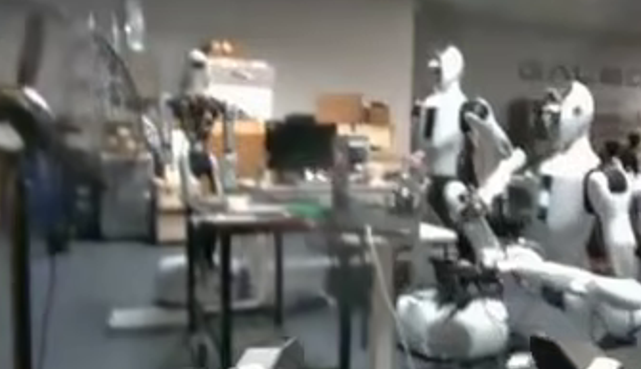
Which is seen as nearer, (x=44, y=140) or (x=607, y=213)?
(x=44, y=140)

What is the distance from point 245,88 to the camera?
23.544 ft

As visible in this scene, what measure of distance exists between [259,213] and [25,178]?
3.662ft

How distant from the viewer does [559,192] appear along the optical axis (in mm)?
1990

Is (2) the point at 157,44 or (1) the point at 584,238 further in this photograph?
(2) the point at 157,44

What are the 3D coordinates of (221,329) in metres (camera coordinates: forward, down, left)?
(2.416, 0.549, 0.367)

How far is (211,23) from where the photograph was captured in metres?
7.096

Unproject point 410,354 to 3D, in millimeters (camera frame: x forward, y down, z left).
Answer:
(3027, 832, -445)

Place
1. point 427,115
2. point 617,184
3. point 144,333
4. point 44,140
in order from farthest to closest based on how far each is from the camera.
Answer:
1. point 144,333
2. point 427,115
3. point 617,184
4. point 44,140

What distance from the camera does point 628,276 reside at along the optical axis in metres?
1.818

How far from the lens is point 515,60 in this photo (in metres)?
6.689

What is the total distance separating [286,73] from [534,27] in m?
2.808

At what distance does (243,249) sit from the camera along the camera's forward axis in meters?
4.141

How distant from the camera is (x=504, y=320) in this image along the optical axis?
2.998m

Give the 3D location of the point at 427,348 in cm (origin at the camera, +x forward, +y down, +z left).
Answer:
(291.5, 77.7, -51.0)

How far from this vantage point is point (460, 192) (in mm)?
2854

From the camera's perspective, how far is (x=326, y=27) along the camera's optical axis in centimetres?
725.3

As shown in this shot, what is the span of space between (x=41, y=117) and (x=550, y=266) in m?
1.338

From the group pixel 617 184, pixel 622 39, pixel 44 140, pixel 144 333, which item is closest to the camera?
pixel 44 140

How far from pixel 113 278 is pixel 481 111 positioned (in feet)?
9.872

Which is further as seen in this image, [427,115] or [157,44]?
[157,44]

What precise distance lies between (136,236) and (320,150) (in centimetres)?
256.6

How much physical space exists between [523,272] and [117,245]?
4791 millimetres
